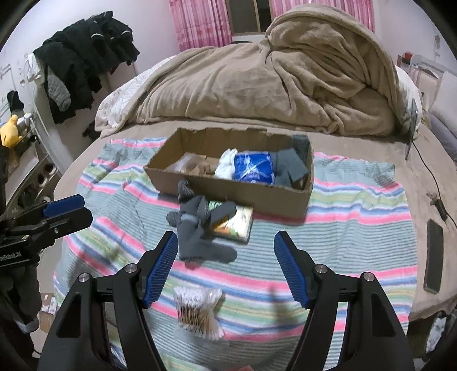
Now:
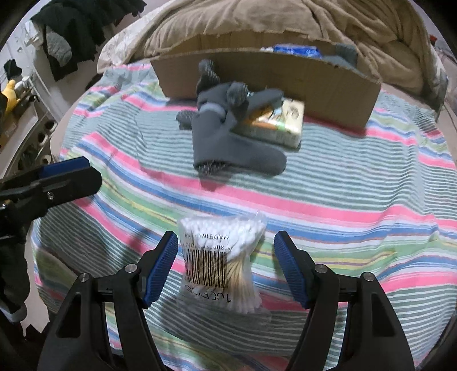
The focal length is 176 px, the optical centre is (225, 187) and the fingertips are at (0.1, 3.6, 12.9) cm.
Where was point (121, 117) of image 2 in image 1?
[125, 206]
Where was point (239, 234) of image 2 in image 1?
[206, 298]
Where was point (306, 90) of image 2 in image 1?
[253, 199]
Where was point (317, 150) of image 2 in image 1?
[260, 242]
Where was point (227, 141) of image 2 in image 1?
[198, 245]
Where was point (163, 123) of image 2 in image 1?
[157, 217]
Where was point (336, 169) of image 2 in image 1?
[273, 255]
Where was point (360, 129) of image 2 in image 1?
[300, 218]
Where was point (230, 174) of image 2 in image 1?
[202, 260]
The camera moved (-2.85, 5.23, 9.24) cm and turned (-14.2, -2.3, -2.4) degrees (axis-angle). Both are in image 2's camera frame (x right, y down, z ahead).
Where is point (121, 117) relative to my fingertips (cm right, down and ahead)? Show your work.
In image 1: (125, 206)
Lens distortion: too large to triangulate
Depth by eye ≈ 19.8 cm
Right of the camera ≈ -14.3 cm
Down from the camera ≈ -9.6 cm
Offset = (right, down, depth) − fingertips = (-14.3, -9.6, 19.8) − (0.1, 3.6, 12.9) = (-14.4, -13.2, 6.9) cm
Is that point where the fingertips would close? no
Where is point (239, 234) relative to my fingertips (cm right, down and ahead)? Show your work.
In image 1: (206, 298)
Lens distortion: too large to triangulate
Depth by eye ≈ 11.2 cm
Right of the camera = (x − centre x) × depth ÷ focal length = (239 − 225) × 11.2 ÷ 176 = 0.9 cm
Down from the camera = (y − centre y) × depth ÷ focal length = (234 − 187) × 11.2 ÷ 176 = 3.0 cm
Offset = (right, down, depth) − fingertips = (0.9, 3.0, 11.2) − (0.1, 3.6, 12.9) = (0.8, -0.6, -1.7) cm
Is that point where the fingertips would close? yes
